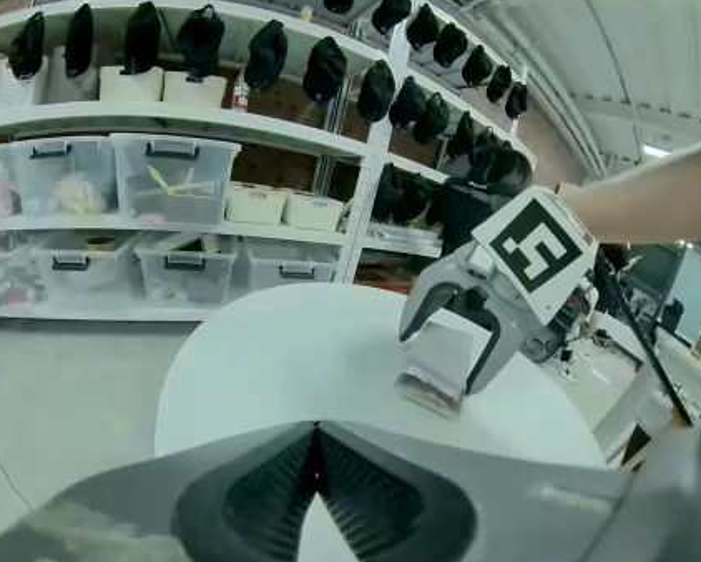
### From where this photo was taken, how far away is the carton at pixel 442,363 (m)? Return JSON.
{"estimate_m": 0.247}

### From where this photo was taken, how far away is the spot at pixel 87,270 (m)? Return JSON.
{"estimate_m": 0.653}

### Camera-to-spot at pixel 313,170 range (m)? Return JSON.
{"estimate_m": 1.567}

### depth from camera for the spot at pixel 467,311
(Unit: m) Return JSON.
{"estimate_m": 1.175}

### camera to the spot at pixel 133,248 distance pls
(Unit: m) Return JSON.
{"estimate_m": 0.809}

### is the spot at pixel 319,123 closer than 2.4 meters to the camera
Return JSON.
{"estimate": true}

